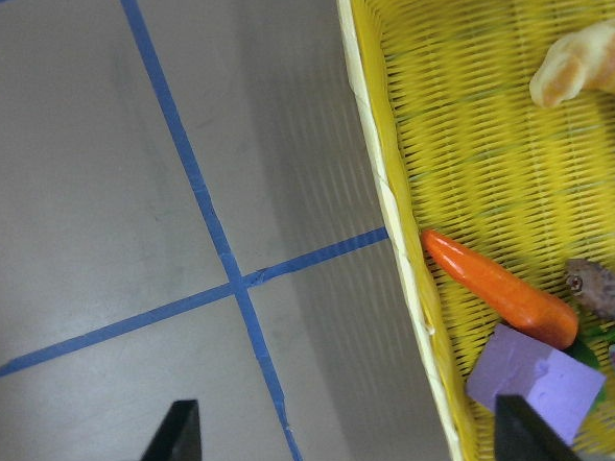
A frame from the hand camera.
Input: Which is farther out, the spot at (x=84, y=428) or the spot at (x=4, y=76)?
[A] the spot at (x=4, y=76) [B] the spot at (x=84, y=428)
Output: [B] the spot at (x=84, y=428)
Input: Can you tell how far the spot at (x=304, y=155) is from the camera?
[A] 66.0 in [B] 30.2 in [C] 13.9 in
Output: [C] 13.9 in
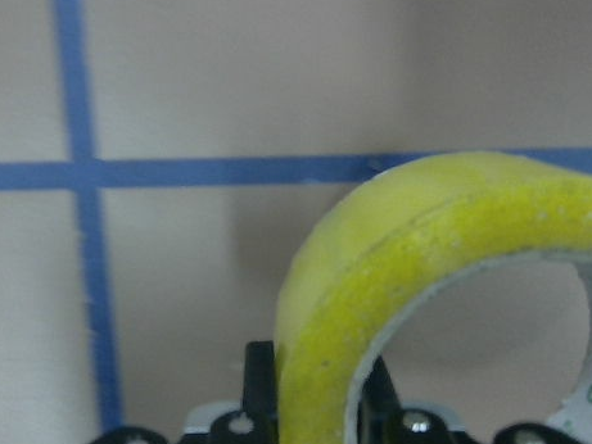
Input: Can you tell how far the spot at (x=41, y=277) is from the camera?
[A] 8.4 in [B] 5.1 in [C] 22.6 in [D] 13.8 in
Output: [A] 8.4 in
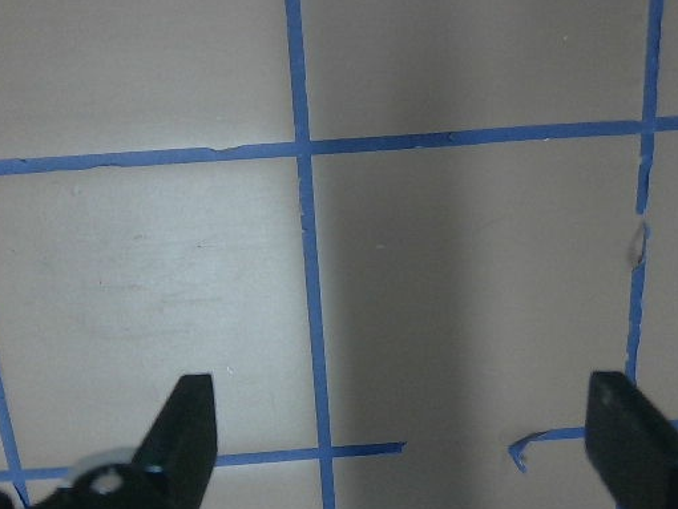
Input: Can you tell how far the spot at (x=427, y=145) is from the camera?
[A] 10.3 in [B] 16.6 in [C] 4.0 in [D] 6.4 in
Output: [B] 16.6 in
